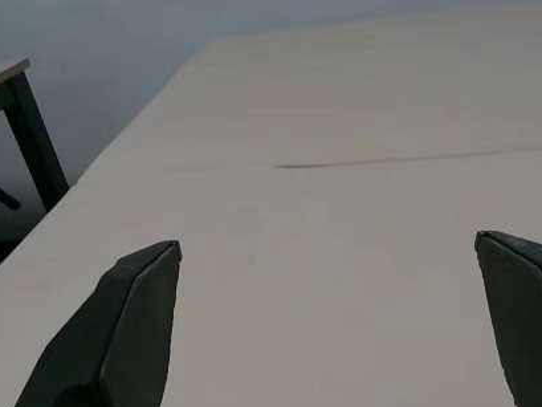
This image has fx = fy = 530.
Can you tell how far the spot at (286, 346) is from the camera?
26.1 cm
Can you tell how far the spot at (255, 313) is from the camera?
28.8 cm
Can you tell how far the spot at (252, 244) is from the camera?
35.2 cm
Can you tell how far the spot at (81, 89) is from the camera?
125.6 cm
Can you tell how far the spot at (265, 188) is from the camera?
42.1 cm
Can you tell how far the spot at (396, 77) is from the camera?
62.9 cm
i need the depth for the spot at (433, 236)
33.0 cm
